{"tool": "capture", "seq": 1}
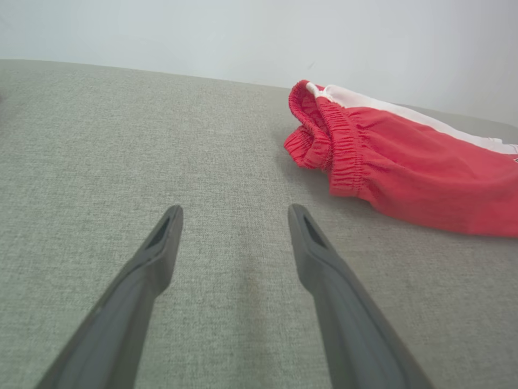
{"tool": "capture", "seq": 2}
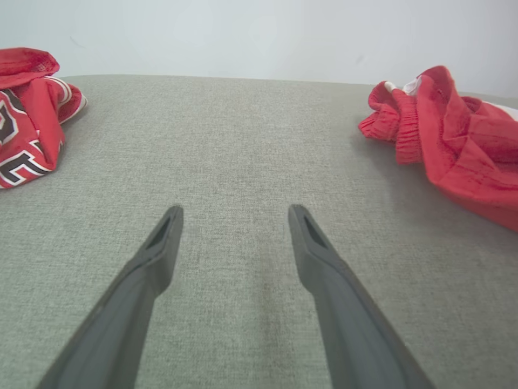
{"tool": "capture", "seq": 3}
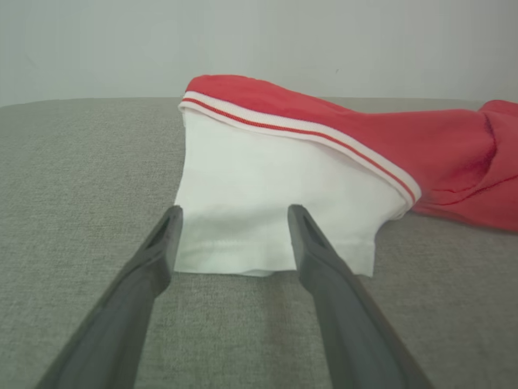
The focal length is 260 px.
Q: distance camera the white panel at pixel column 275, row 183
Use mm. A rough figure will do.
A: Judging by eye, the white panel at pixel column 275, row 183 is 153 mm from the camera.
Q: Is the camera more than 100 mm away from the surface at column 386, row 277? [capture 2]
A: yes
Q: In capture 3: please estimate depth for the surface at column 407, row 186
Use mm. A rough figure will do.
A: The z-distance from the camera to the surface at column 407, row 186 is 159 mm.
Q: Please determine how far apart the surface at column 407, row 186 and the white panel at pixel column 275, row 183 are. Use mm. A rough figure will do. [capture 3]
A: The distance of the surface at column 407, row 186 from the white panel at pixel column 275, row 183 is about 77 mm.
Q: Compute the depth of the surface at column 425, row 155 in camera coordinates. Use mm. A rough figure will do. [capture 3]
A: The photo places the surface at column 425, row 155 at a depth of 176 mm.
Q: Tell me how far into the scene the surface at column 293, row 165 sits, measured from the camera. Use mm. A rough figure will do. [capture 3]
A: Seen from the camera, the surface at column 293, row 165 lies at a depth of 160 mm.
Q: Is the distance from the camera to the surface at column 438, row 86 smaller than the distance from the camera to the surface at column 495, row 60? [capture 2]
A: yes
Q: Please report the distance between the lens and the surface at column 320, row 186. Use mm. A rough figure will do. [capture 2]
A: The surface at column 320, row 186 sits 206 mm from the camera.
